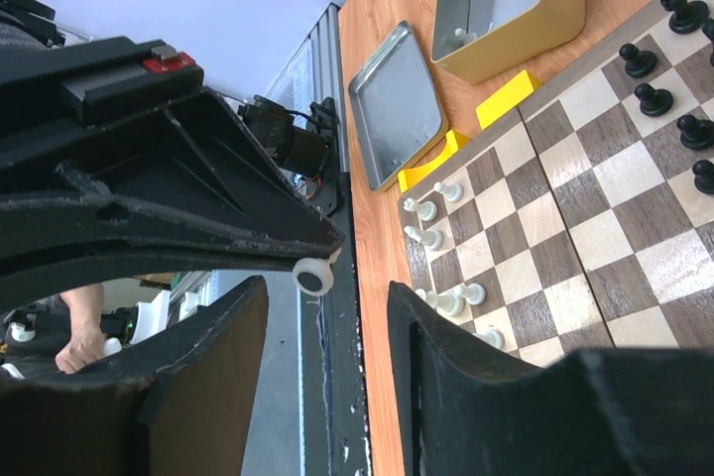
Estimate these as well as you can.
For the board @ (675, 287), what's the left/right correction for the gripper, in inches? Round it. right by 7 inches
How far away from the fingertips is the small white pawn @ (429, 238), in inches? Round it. 9 inches
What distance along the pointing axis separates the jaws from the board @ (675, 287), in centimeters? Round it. 4 centimeters
